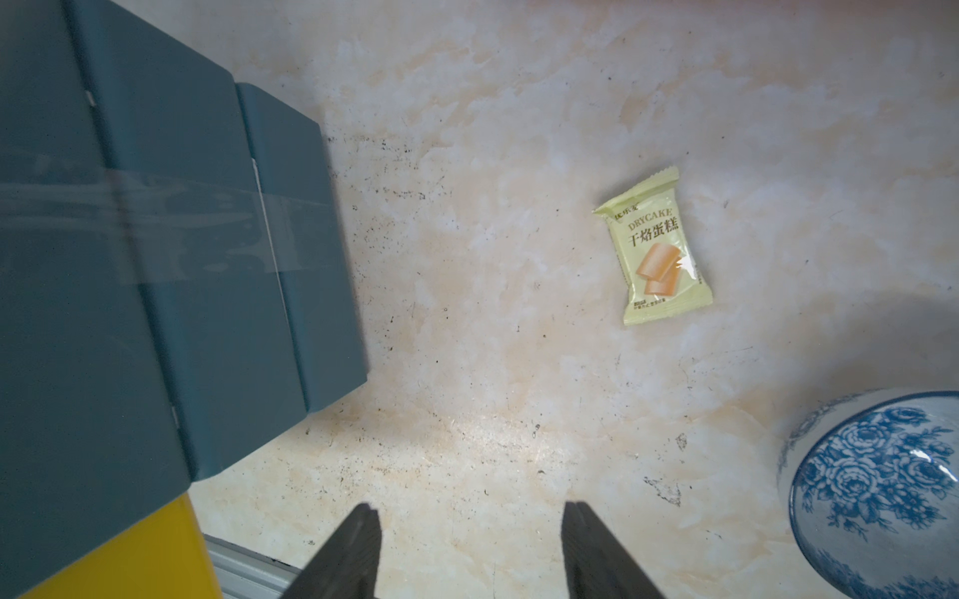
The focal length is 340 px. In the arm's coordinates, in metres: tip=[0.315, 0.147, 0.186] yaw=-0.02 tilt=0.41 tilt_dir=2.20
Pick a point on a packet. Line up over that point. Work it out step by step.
Packet: pixel (671, 290)
Going straight down, the gripper lands at: (538, 352)
Offset right in the picture ≈ 0.084 m
Offset up in the picture ≈ 0.048 m
Picture right, in the arm's axes = (cos(yaw), sin(yaw)) = (cos(-0.02), sin(-0.02)) = (1.000, -0.020)
Picture up, in the arm's axes = (-sin(yaw), cos(yaw)) = (0.020, 1.000)
Move = offset right * picture right + offset up * picture up = 0.084 * (1.000, -0.020) + 0.048 * (0.020, 1.000) = (0.085, 0.046) m
Goal = tip + move = (0.315, 0.147) + (0.085, 0.046) = (0.400, 0.193) m
Distance to move = sqrt(0.085^2 + 0.046^2) = 0.097 m
Lined up before moving (within 0.02 m)? 0.097 >= 0.02, so no
